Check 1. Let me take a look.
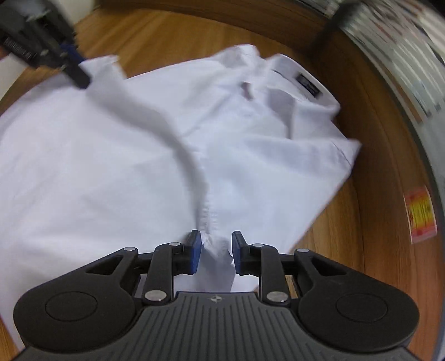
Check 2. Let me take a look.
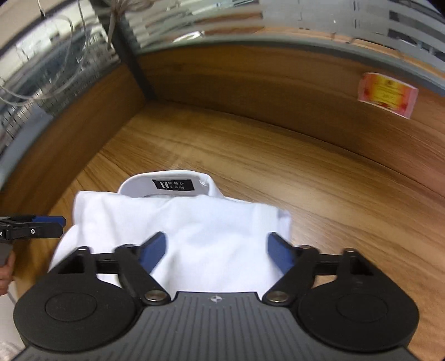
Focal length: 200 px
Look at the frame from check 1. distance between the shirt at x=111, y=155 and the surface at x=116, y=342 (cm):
14.8
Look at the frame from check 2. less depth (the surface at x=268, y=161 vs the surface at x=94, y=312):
surface at x=94, y=312
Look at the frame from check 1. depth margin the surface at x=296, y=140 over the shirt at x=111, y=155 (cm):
7.7
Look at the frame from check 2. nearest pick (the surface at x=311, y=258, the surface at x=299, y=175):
surface at x=311, y=258
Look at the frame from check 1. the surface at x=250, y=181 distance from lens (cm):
19.6
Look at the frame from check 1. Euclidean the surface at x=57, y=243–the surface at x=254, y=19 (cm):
55.1
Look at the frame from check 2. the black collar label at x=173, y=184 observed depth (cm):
26.0
